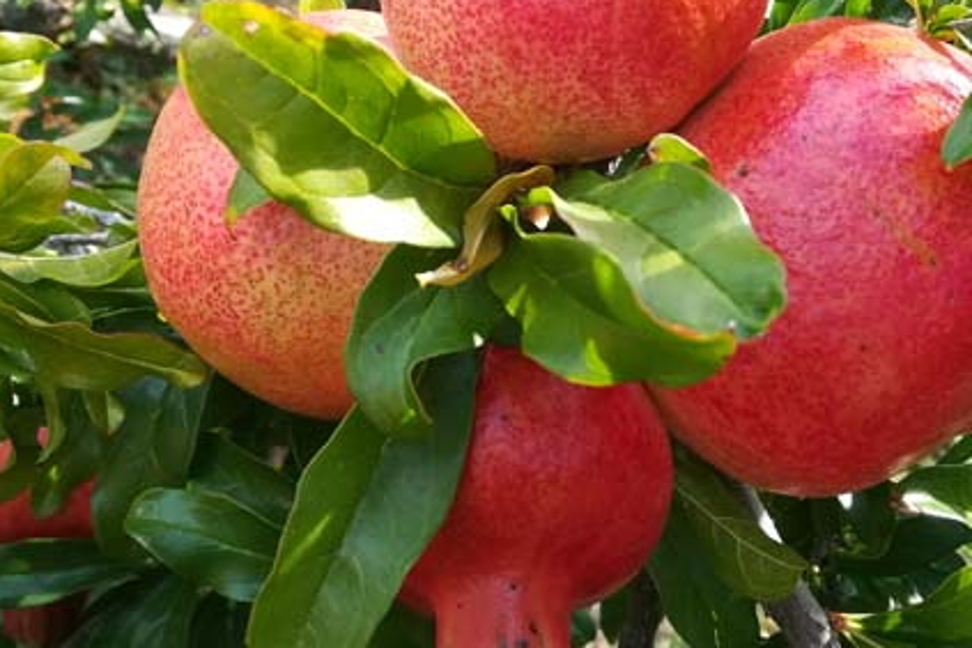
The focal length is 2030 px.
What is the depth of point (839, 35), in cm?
42.0
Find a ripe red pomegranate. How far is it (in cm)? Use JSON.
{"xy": [881, 267], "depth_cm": 38.9}
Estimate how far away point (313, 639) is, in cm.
40.9
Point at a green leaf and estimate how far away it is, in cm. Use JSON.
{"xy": [355, 538], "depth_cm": 40.8}
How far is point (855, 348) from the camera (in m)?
0.391
